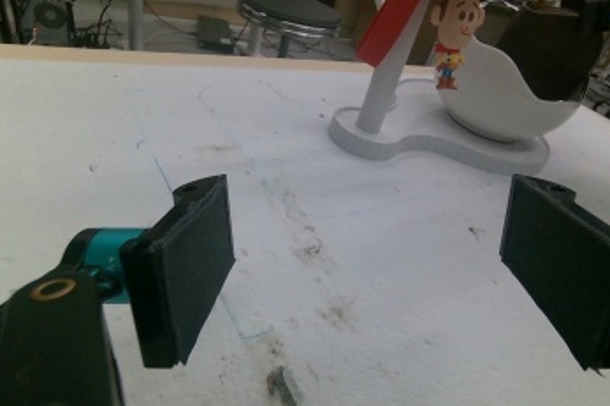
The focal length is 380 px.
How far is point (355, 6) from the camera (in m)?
2.290
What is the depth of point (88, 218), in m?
0.178
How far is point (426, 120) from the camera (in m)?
0.351
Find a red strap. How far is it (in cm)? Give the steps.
Position in the image: (389, 21)
Opposite edges: (378, 12), (403, 27)
Apparent size = sqrt((403 - 378)^2 + (27 - 12)^2) = 29 px
Actual size: about 1.9 cm
Distance = focal length * actual size / apparent size = 380 * 1.9 / 29 = 24.9 cm
